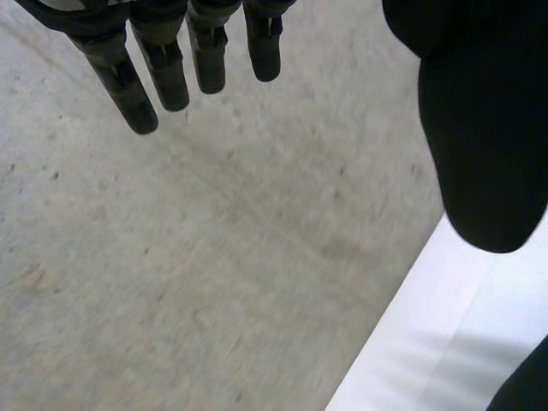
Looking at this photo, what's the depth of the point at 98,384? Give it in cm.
41.9cm
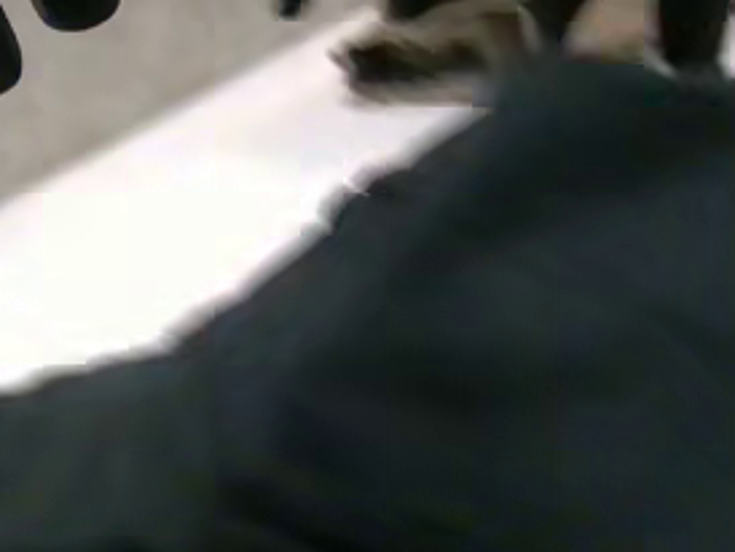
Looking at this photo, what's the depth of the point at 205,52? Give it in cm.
89.4cm
